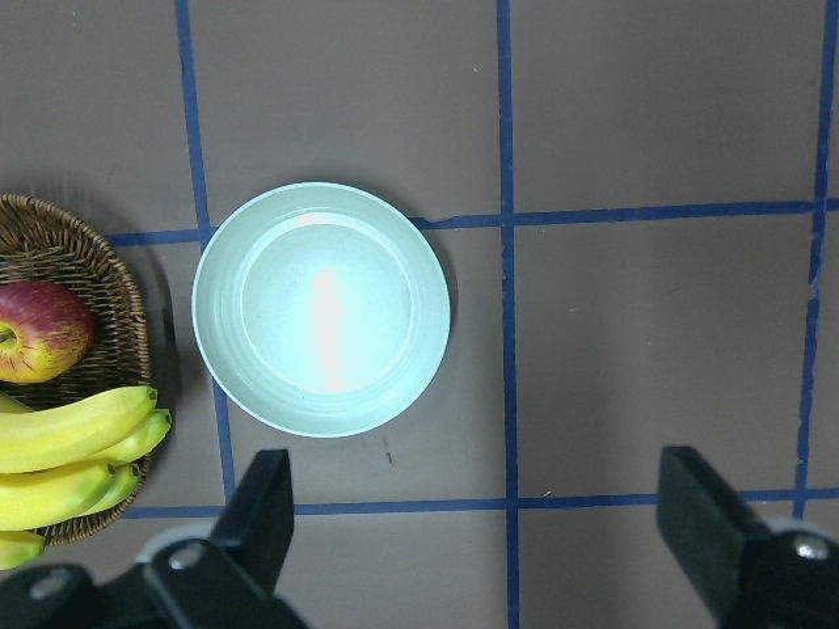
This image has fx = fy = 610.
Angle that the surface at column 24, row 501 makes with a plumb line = 78°
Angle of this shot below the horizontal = 80°
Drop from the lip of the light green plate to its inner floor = 1.9 centimeters
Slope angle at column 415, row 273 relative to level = 23°
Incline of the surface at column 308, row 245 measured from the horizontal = 3°
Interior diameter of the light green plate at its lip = 18.6 centimeters
